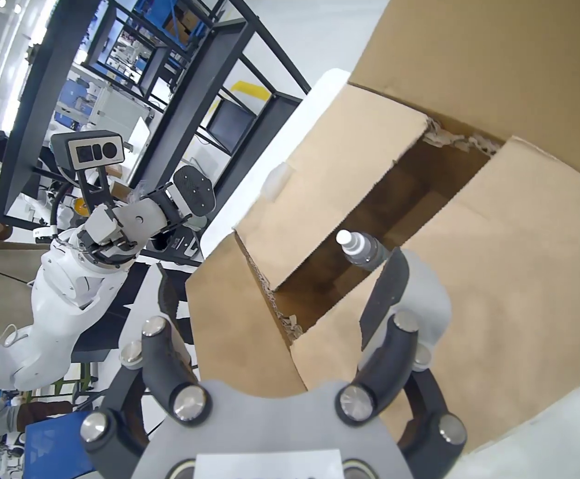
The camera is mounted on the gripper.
Comparing the spot at <369, 328> and the spot at <44, 308>, the more distant object is the spot at <44, 308>.
Between the spot at <255, 322> and the spot at <526, 141>, the one more in the foreground is the spot at <526, 141>.
Measured in 3D, the distance from the spot at <526, 141> to the spot at <44, 308> is 55.0 cm.
The spot at <477, 222> lies at roughly 14.6 cm from the camera.
